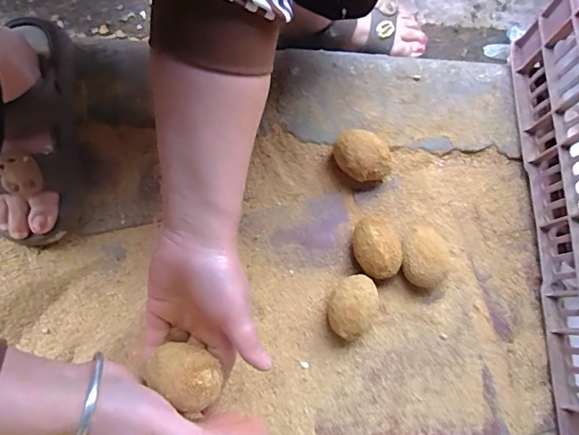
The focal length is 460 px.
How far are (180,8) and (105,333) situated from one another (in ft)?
1.105

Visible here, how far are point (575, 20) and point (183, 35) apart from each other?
371mm

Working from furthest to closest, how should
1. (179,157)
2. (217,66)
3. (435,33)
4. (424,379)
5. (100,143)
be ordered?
(435,33) → (100,143) → (424,379) → (179,157) → (217,66)

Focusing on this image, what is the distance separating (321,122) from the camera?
20.56 inches

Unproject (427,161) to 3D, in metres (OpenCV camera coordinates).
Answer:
(0.159, -0.065, 0.526)

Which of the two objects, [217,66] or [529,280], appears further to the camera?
[529,280]

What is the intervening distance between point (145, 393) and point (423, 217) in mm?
338

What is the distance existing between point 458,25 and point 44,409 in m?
0.691

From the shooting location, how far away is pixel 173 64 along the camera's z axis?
292mm

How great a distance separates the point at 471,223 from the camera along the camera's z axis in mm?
508

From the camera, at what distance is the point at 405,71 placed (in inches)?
21.40

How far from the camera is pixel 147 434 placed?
0.991 feet

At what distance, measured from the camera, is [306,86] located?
52.7 centimetres

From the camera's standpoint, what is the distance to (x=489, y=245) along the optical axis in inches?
19.78

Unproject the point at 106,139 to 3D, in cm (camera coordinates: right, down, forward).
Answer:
(-21.4, -9.2, 53.2)

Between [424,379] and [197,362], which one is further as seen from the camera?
[424,379]

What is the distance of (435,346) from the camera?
0.480m

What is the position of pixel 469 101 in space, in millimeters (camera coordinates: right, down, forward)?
(212, -136, 534)

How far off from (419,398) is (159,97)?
1.258 ft

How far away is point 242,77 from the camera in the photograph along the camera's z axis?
29.5cm

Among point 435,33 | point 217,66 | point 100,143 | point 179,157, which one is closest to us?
point 217,66

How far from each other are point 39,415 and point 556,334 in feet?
1.546

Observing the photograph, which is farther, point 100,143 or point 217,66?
point 100,143
